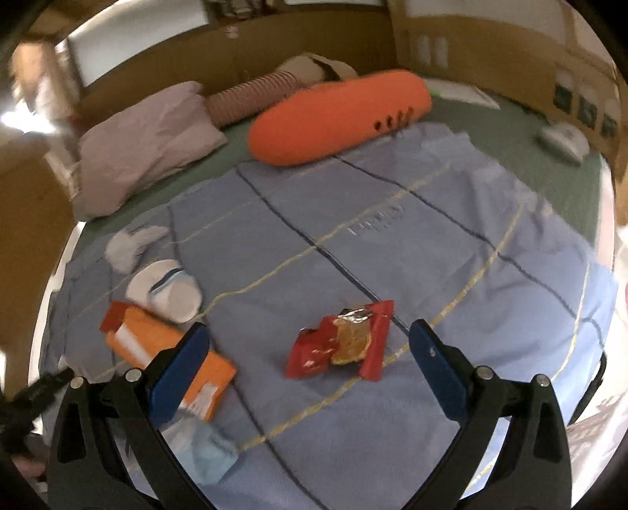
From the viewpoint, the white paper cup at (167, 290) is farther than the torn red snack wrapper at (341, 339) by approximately 1.7 inches.
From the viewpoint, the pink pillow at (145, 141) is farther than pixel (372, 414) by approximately 14.4 inches.
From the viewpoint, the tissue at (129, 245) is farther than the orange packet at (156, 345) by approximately 4.6 inches.
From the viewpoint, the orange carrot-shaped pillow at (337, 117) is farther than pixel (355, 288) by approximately 5.1 inches.
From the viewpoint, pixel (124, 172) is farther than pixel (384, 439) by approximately 14.0 inches.
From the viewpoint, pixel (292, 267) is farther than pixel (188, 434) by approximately 5.5 inches.
